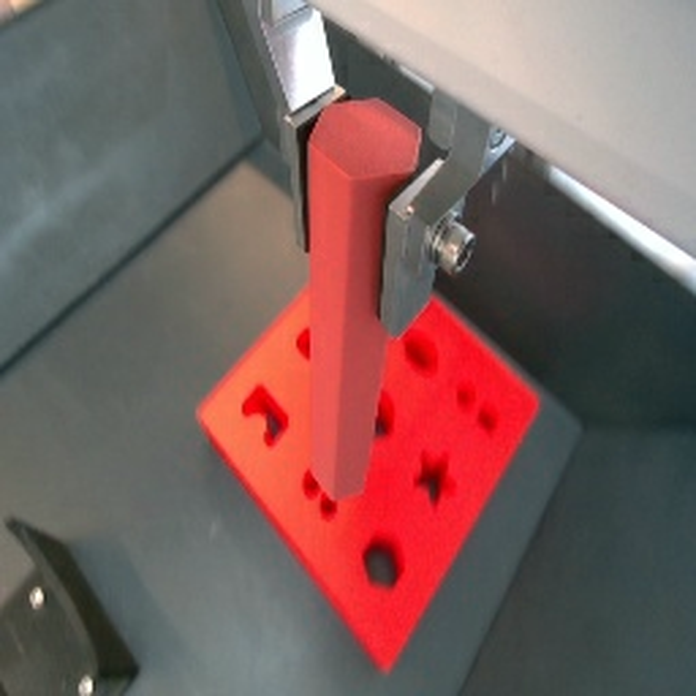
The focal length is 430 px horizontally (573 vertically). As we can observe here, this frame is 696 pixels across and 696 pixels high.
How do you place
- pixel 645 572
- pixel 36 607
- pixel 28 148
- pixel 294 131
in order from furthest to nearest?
pixel 28 148
pixel 36 607
pixel 645 572
pixel 294 131

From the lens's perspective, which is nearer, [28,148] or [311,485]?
[311,485]

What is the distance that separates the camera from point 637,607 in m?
0.31

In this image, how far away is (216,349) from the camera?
47.1cm

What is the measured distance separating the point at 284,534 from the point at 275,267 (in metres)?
0.25

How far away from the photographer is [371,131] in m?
0.13

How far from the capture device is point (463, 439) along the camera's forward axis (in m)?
0.39

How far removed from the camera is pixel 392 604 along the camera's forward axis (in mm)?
334

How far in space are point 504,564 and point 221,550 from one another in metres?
0.26

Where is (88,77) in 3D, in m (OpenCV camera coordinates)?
(-0.287, -0.232, 0.479)

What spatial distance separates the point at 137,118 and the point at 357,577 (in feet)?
1.52

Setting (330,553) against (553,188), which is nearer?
(330,553)

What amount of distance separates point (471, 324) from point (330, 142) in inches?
15.90

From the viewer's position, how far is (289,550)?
15.52 inches

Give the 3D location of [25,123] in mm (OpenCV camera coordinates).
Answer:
(-337, -181, 451)

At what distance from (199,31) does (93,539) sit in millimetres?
468

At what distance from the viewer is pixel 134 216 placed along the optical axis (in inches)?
20.11

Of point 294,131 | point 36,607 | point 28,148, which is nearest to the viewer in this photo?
point 294,131

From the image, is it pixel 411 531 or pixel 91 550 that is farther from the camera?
pixel 91 550

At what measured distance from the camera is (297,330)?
425 millimetres

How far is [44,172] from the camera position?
46.1 cm

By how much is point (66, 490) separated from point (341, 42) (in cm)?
44.4

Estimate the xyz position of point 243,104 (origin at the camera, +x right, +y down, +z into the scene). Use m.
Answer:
(-0.132, -0.249, 0.576)
